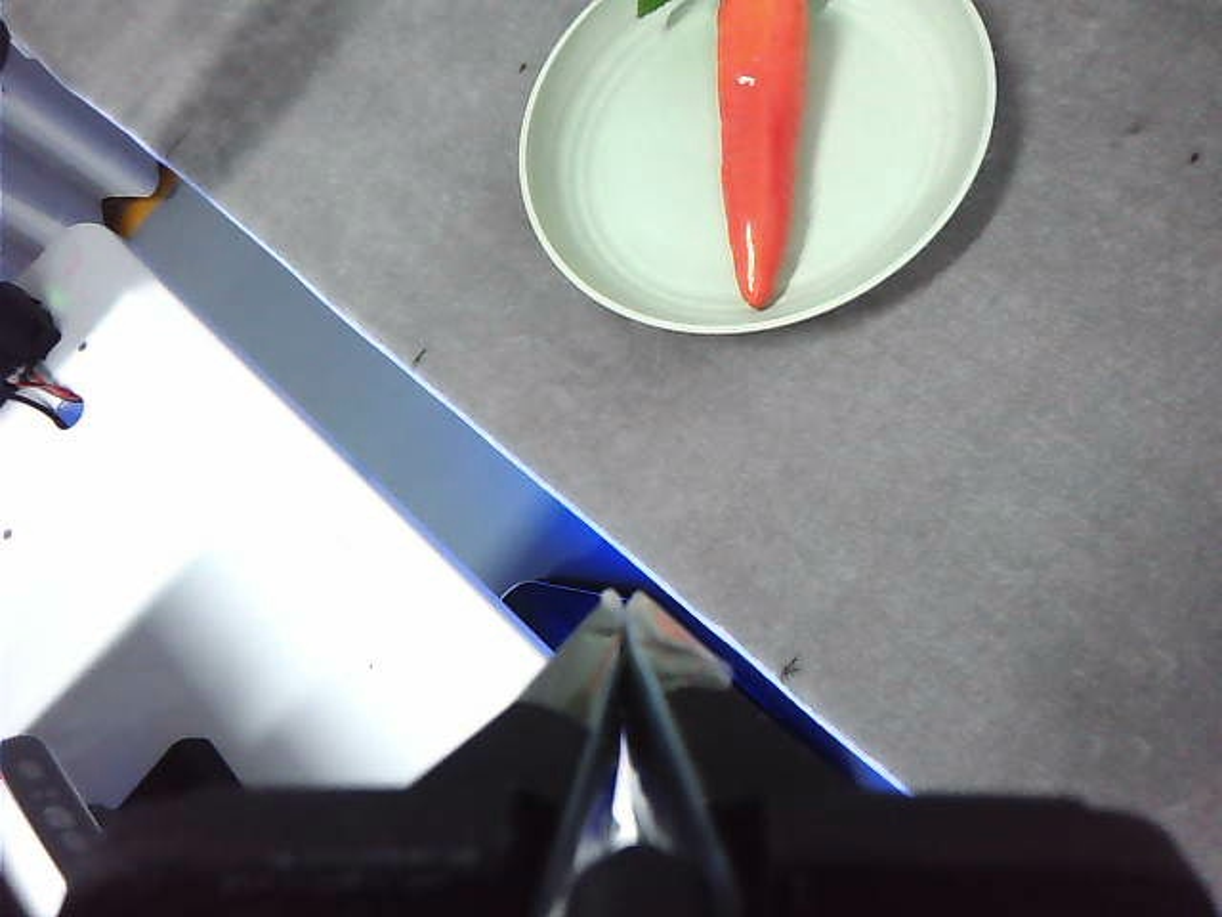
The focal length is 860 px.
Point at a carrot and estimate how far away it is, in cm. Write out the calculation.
Location: (762, 134)
Opposite edges: (720, 154), (795, 154)
Apparent span = 795 - 720 = 75 px
Physical span: about 3.1 cm
Depth = focal length * physical span / apparent span = 860 * 3.1 / 75 = 35.5 cm
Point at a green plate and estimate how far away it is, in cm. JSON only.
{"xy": [631, 155], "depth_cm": 40.0}
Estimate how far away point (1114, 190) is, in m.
0.335
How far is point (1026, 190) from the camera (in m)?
0.345
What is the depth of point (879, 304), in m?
0.348
